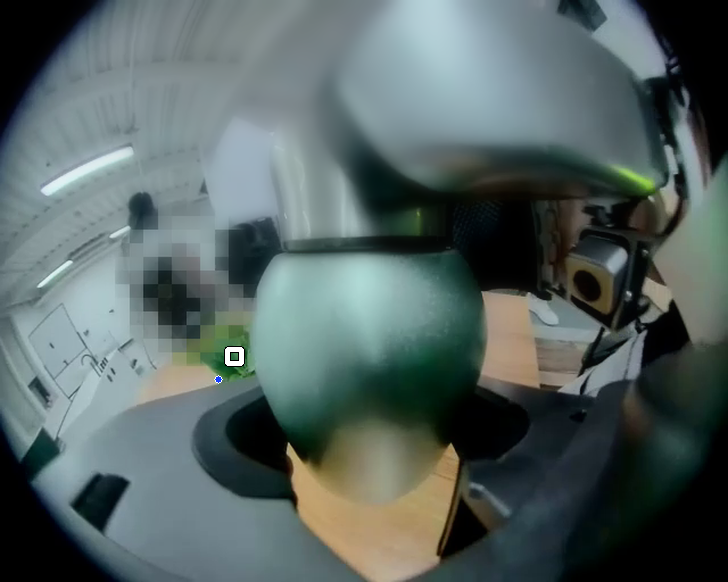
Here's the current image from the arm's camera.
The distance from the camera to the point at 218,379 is 8.6 in.
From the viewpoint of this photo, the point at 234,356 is 9.4 in away.
